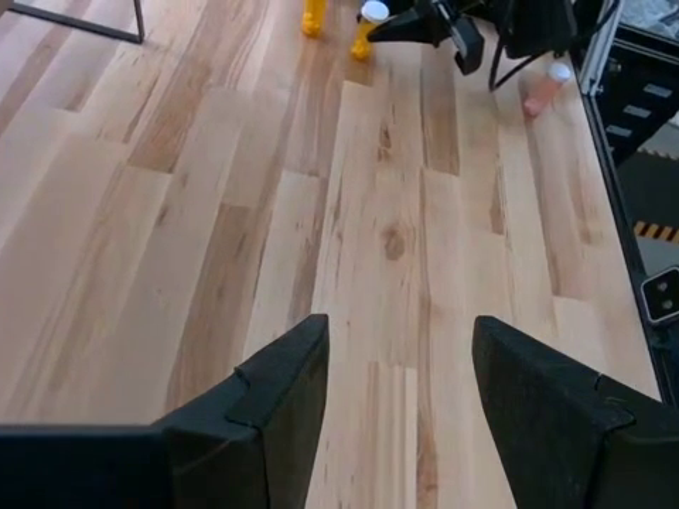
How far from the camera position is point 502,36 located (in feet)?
1.58

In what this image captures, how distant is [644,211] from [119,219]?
6.186 ft

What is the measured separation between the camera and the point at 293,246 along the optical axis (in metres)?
0.38

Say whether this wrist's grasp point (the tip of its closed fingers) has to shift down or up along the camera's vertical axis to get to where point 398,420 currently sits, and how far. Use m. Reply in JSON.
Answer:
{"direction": "down", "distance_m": 0.101}

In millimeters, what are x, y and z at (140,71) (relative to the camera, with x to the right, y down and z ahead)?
(-187, -173, 445)

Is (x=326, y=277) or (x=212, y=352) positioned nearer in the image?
(x=212, y=352)

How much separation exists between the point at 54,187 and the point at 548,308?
42.5cm

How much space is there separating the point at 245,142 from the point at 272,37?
0.16m

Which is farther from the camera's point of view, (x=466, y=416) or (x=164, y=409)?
(x=466, y=416)

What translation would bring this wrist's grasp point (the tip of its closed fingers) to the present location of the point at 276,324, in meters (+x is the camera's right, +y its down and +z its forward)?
(-0.064, 0.033, 0.240)

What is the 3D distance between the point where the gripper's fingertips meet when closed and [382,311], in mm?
265

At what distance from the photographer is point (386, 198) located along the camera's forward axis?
43.0cm

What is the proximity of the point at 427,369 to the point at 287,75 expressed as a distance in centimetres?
33.0

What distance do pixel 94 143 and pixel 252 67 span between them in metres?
0.17

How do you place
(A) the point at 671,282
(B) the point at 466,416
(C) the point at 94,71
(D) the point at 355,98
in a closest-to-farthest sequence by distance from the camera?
1. (B) the point at 466,416
2. (A) the point at 671,282
3. (C) the point at 94,71
4. (D) the point at 355,98

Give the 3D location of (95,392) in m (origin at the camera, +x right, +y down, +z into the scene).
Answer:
(-0.157, 0.089, 0.302)

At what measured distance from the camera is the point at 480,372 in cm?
10.0

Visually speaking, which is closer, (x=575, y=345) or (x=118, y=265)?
(x=118, y=265)

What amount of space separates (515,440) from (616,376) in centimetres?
37.5

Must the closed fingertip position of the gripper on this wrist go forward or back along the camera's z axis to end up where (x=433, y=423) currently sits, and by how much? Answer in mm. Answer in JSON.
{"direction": "forward", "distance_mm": 226}

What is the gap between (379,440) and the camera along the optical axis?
321 millimetres

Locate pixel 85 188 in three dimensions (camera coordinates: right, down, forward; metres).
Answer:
(-0.199, -0.052, 0.372)

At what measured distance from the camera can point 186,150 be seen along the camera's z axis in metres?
0.41

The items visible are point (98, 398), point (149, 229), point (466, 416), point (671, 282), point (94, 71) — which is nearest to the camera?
point (98, 398)

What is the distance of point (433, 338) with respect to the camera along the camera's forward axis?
0.37 metres

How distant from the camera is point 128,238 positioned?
359mm

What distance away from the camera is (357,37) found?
51.2 centimetres
